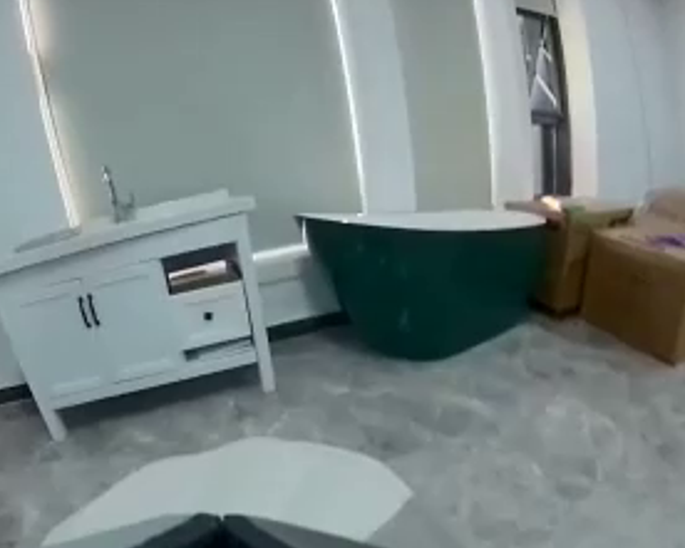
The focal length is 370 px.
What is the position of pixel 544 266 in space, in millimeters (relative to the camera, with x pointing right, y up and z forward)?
(985, 57, 1863)

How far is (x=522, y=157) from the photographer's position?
7.481 ft

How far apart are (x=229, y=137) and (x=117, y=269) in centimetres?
88.3

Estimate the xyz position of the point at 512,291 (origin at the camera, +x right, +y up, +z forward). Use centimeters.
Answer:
(75.7, -6.1, 171.5)

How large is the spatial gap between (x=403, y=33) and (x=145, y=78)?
1311 millimetres

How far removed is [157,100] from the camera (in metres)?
1.524

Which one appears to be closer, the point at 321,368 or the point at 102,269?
the point at 102,269

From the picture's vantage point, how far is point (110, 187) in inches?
52.71

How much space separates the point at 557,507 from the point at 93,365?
4.978 ft

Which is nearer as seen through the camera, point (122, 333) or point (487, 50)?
point (122, 333)

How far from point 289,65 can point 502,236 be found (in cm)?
120.7

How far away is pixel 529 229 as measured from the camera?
5.454 ft

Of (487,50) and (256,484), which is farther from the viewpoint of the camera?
(487,50)

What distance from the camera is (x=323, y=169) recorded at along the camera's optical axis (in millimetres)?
1912

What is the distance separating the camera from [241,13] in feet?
5.252

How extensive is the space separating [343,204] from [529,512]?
1557 mm

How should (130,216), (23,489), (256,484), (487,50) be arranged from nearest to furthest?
(256,484)
(23,489)
(130,216)
(487,50)

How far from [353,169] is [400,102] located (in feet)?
1.352

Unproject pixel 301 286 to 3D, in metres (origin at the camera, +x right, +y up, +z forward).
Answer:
(-0.196, -0.059, 1.857)

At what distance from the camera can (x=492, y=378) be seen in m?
1.441

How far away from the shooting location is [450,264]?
1420mm

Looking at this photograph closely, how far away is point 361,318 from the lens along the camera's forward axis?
1.606 meters

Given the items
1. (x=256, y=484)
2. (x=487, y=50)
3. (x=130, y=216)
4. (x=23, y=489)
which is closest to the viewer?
(x=256, y=484)
